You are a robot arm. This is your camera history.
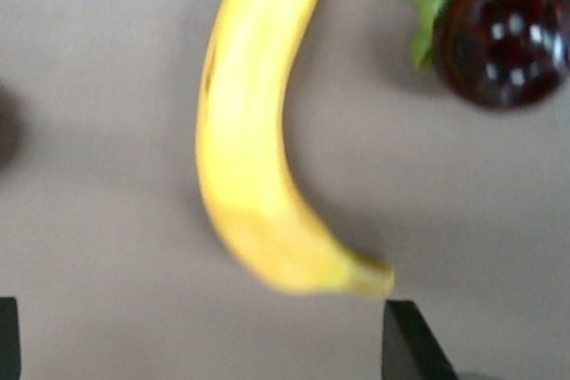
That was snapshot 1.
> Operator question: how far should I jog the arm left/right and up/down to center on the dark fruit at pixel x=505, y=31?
0.109 m to the right and 0.082 m up, then it's aligned.
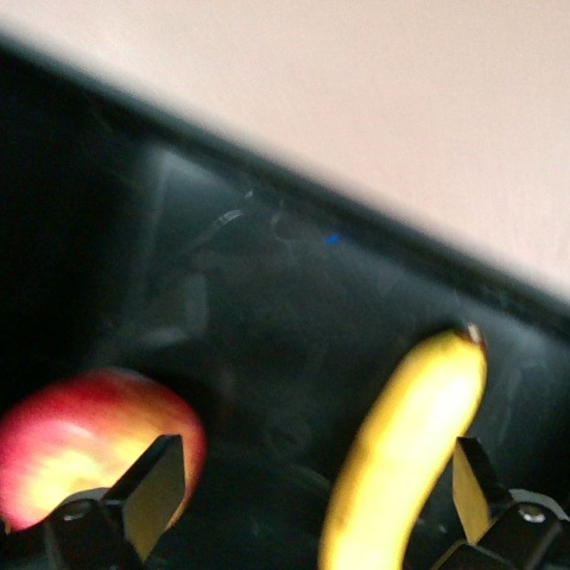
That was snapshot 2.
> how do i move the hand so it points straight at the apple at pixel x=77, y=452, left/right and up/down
Jog 0.091 m to the left and 0.001 m up.
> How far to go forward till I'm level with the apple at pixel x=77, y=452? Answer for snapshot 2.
0.007 m from the fingertips.
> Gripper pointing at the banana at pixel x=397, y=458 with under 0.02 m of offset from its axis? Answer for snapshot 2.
Nope
